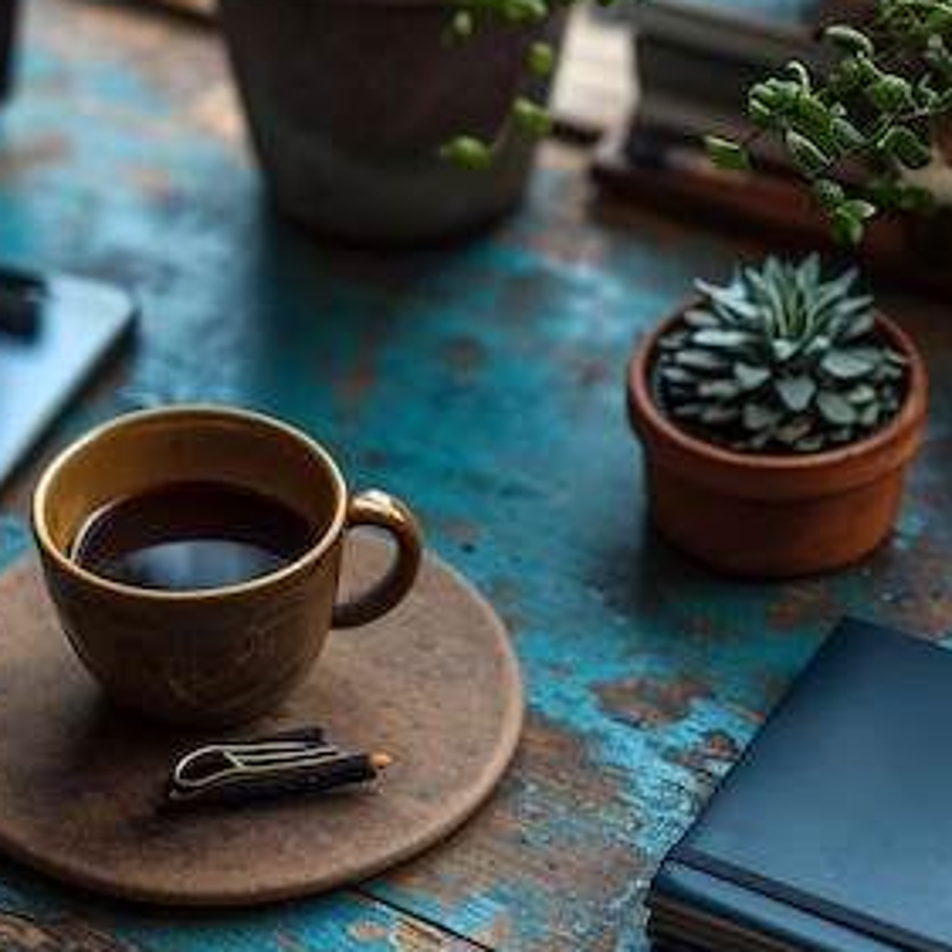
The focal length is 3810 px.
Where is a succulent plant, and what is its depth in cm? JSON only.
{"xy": [780, 360], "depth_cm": 107.6}
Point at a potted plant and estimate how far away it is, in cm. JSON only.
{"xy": [777, 418], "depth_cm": 107.1}
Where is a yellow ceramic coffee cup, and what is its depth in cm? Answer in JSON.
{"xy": [208, 560], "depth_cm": 103.0}
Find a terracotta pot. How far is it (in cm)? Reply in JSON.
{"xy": [381, 49], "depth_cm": 116.6}
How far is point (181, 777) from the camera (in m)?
1.016
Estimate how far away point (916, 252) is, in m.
1.188
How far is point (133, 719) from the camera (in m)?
1.046
